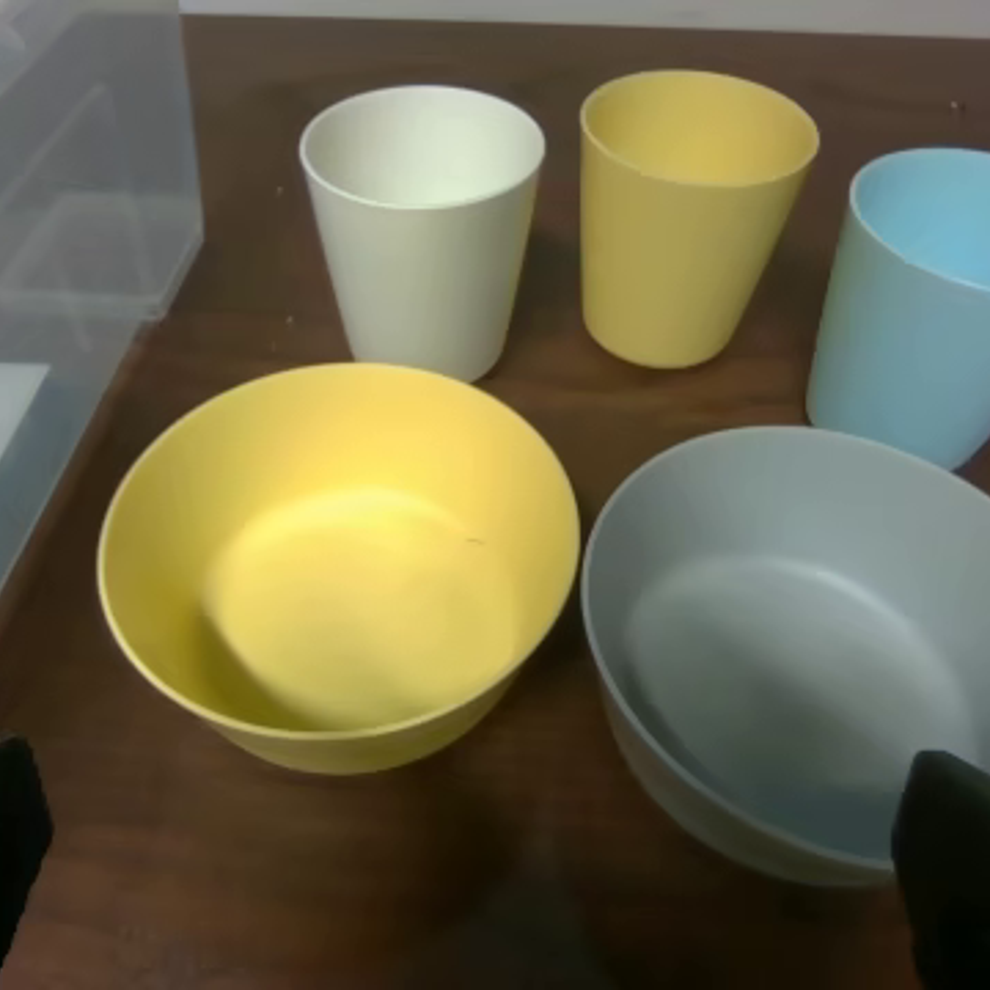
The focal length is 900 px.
1. If the yellow bowl at (331, 559) were pushed a little toward the left edge of the frame, would it get farther from the centre?
Yes
2. If I push the yellow bowl at (331, 559) from its left side, will it move away from the centre or toward the centre of the photo?
Toward the centre
